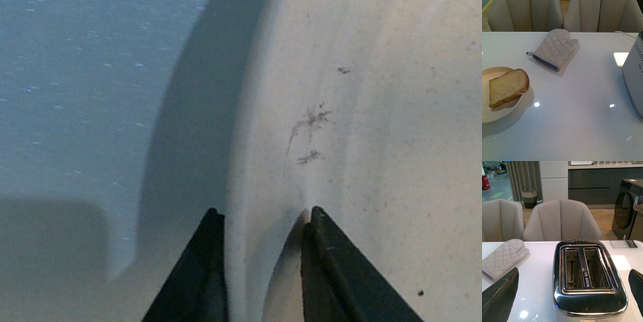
What move in the plane perpendicular to the gripper's axis makes the tool tip face the plate at 455,81 head-on, in centimetres?
4.0 right, 2.1 up
Would a 3 centimetres advance of the TCP along its approach vector fall short of the plate at 455,81?
No.
